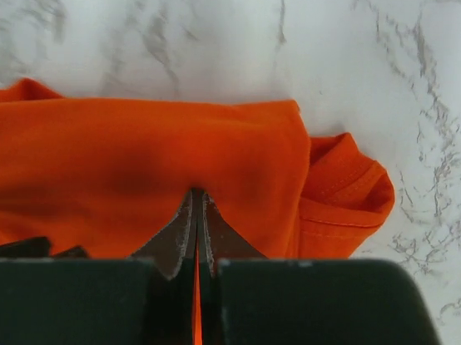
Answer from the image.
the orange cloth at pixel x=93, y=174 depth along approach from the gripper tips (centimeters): 1.0
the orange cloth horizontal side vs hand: left
